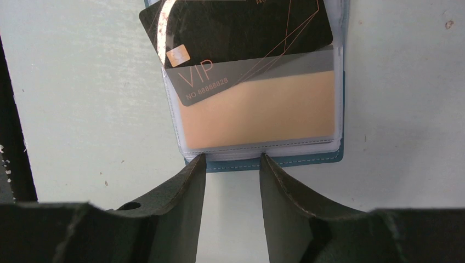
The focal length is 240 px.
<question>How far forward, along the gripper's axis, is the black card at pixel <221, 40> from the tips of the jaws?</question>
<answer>3.1 centimeters along the approach axis.</answer>
